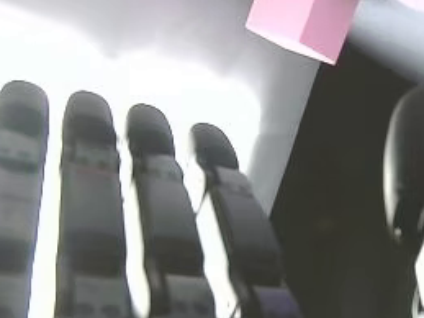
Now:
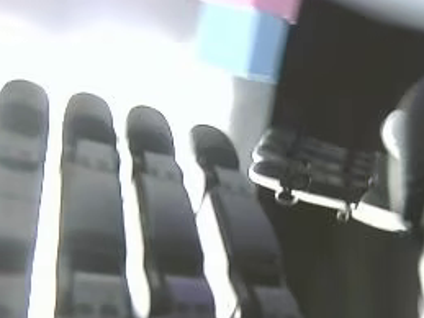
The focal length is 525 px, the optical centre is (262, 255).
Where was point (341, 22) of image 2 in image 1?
[374, 72]
